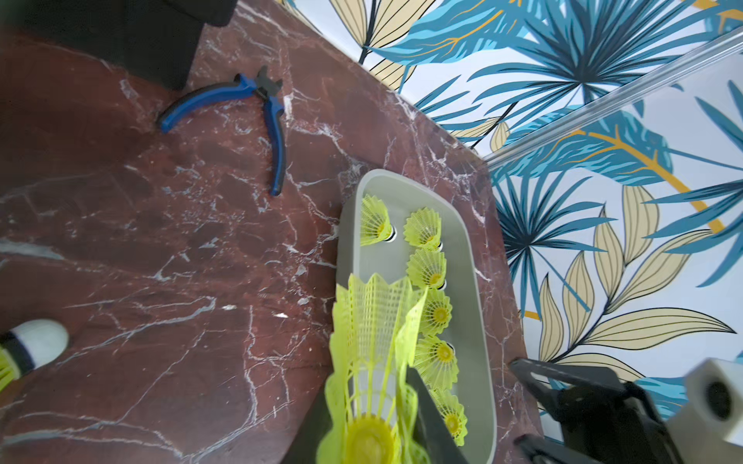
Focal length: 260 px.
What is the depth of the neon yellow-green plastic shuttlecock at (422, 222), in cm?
41.3
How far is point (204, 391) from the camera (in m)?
0.210
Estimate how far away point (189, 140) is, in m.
0.249
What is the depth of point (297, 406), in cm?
25.4
